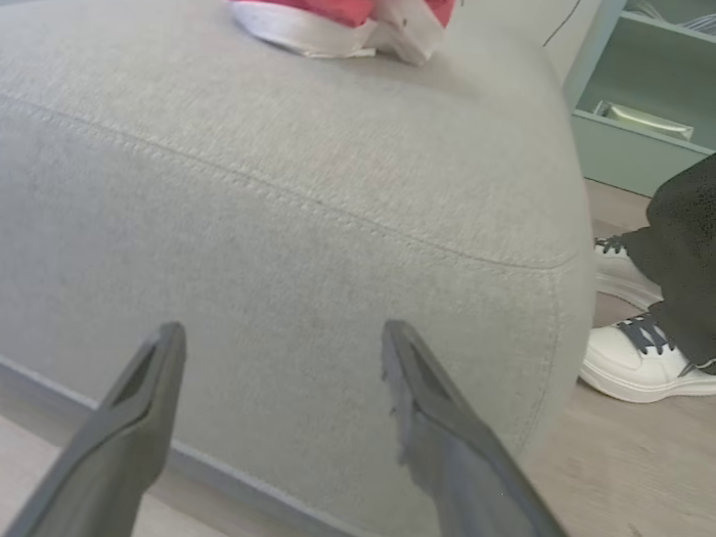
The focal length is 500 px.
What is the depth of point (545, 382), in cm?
27.6
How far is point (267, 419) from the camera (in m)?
0.319
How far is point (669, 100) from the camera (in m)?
1.413
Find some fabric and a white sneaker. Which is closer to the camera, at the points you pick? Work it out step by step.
Fabric: pixel (117, 182), depth ≈ 28.9 cm
White sneaker: pixel (639, 369), depth ≈ 69.5 cm
Comparison: 28.9 < 69.5
Closer: fabric
